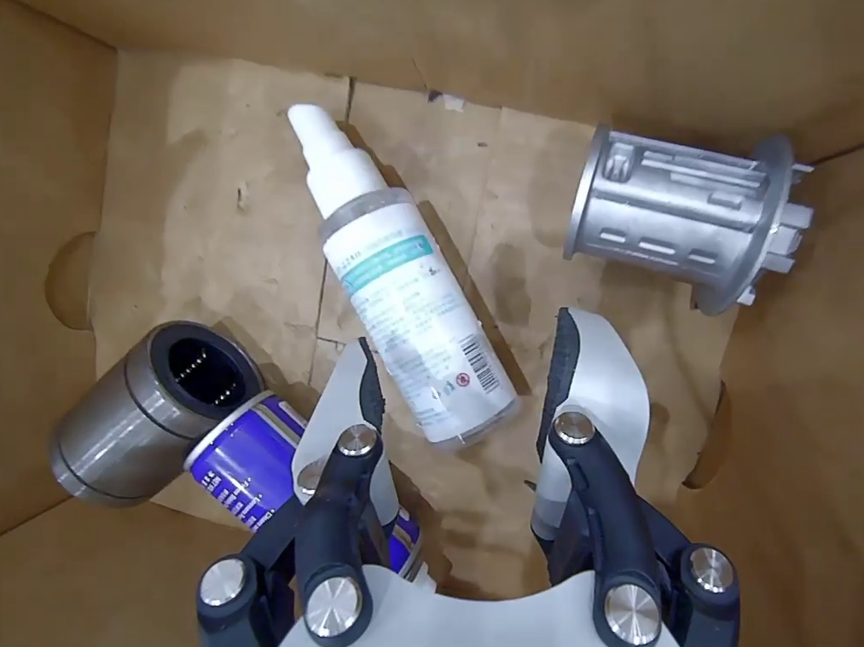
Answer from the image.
### Please work out how wide the white bottle located at (400, 276) is.
about 3.7cm

### Please tell me how long the white bottle located at (400, 276) is.
about 13.8cm

